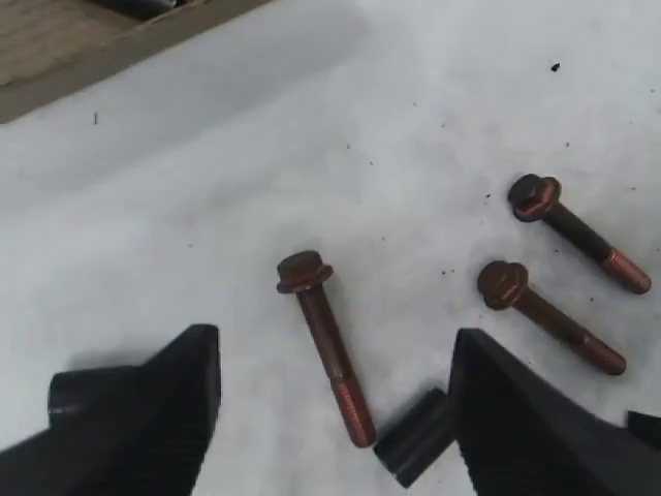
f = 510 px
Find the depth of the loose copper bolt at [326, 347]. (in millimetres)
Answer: around 179 millimetres
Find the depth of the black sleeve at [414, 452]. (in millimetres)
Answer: around 184 millimetres
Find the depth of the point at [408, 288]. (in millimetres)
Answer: around 196 millimetres
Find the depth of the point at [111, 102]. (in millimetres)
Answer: around 171 millimetres
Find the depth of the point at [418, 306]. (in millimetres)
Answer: around 198 millimetres
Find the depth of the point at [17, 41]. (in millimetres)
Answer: around 163 millimetres
